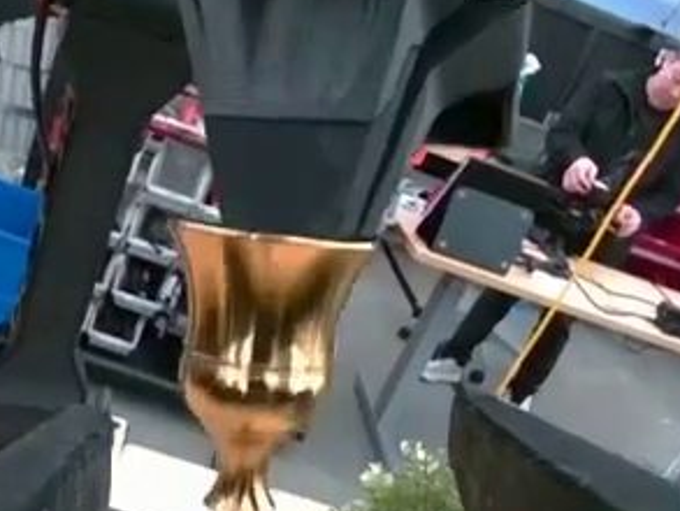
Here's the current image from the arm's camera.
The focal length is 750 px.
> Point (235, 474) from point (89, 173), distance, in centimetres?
Somewhere around 33.1 centimetres.
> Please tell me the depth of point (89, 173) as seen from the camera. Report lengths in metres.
Somewhere near 0.399 metres.
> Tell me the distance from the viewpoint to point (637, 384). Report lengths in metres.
Roughly 4.396 metres from the viewpoint.
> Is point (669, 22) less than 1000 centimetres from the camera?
Yes
